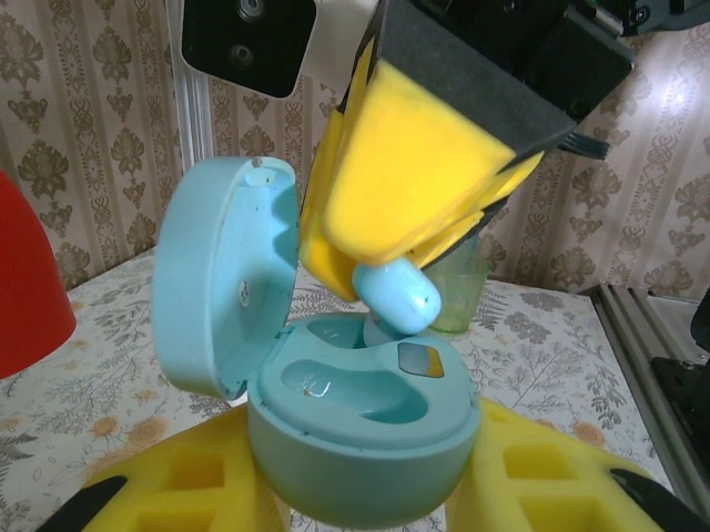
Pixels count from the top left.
| proximity winner the lid at <216, 290> vs the light blue earbud at <397, 297> | lid |
| point-to-point distance point <40, 211>–the lid at <216, 290> (cm) | 61.7 |
| the case at <357, 443> observed depth (cm) | 5.7 |
| closer to viewer point <519, 71> vs point <284, 26> | point <519, 71> |
| point <666, 361> distance from viewpoint (cm) | 50.0 |
